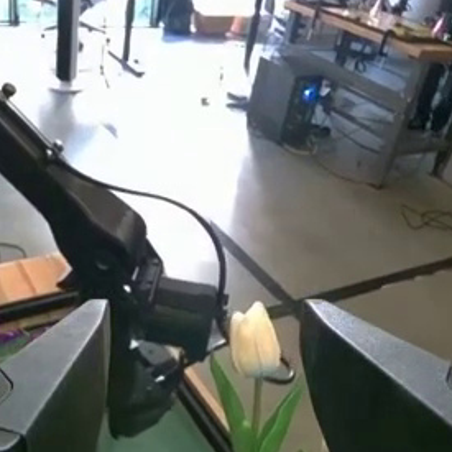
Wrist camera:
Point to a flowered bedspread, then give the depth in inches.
The camera can't see the flowered bedspread from here.
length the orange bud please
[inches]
This photo doesn't show any orange bud.
Locate a white bud with one point.
<257, 341>
